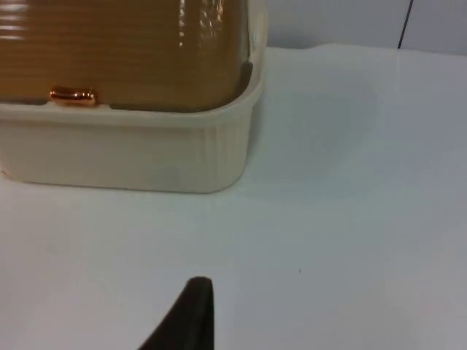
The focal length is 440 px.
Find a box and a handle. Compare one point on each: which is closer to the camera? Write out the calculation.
Box: at (147, 156), depth ~ 46.7 cm
Handle: at (71, 95), depth ~ 41.5 cm
Depths: 41.5 < 46.7
Answer: handle
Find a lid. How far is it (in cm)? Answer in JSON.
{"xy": [125, 51], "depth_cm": 40.6}
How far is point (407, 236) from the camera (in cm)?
47.6
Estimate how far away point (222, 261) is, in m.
0.46
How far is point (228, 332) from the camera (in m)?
0.41
